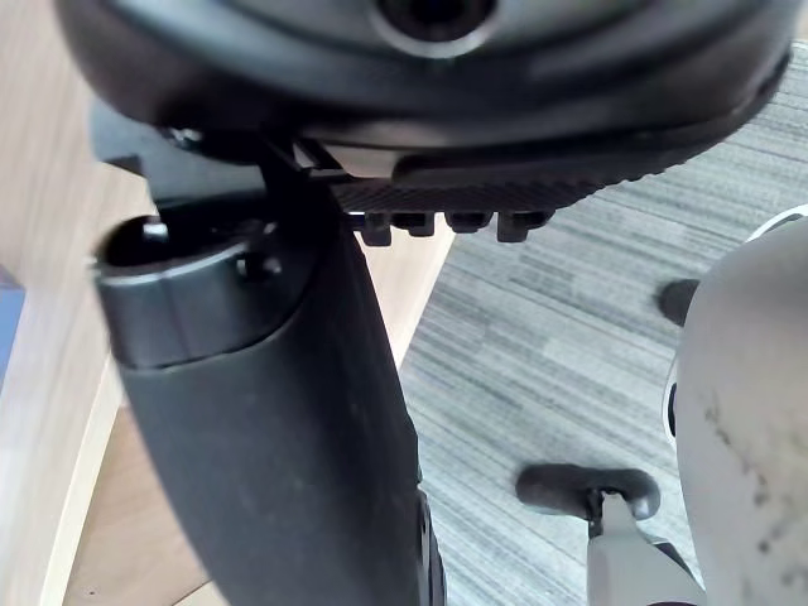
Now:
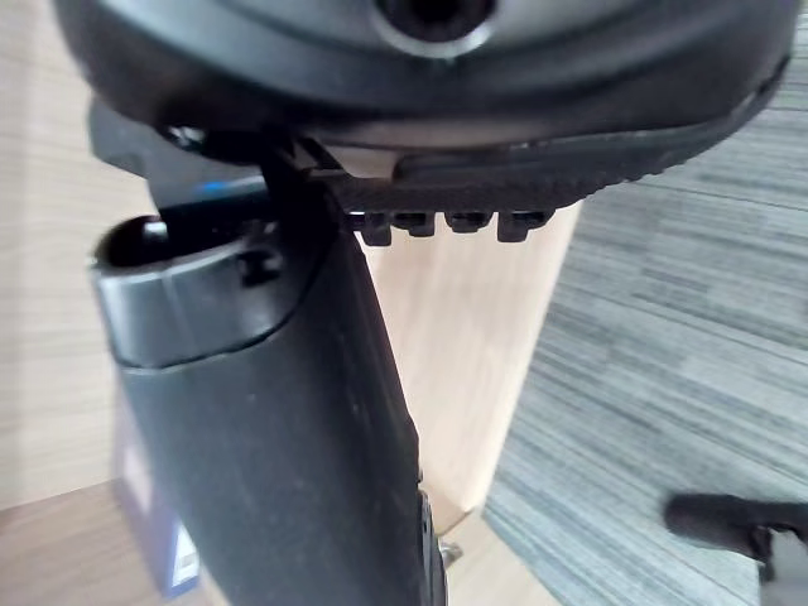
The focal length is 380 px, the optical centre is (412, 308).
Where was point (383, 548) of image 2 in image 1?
on the gripper
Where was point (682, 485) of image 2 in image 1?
[534, 456]
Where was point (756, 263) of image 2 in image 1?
[612, 258]
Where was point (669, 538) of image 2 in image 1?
[519, 507]
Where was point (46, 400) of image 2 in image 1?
out of view
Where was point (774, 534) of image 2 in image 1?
[605, 497]
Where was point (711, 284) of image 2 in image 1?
[575, 274]
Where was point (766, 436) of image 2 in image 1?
[606, 412]
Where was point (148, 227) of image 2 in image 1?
on the gripper
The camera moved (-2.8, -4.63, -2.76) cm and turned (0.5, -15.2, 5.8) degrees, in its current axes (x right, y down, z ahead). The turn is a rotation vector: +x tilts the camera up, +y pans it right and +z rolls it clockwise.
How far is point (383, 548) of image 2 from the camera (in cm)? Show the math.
Same point in image 1: it moves with the camera, so can't triangulate
Depth ≈ 6.9 cm
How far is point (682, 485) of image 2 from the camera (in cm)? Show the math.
Same point in image 1: (534, 456)
Lens distortion: small
With the camera's turn undone = (534, 456) rotated by (-0.5, 15.2, -5.8) degrees = (677, 461)
Shift in y = 461 - 485 = -24 px
Pixels from centre = 461 - 308 = 153 px
Depth = (focal length * move down - pixels from centre * move ahead) / shift = (380 * (-4.63) - 153 * (-2.76)) / (-24) = (-1759.4 - (-422.28)) / (-24) = -1337.12 / (-24) = 55.7 cm
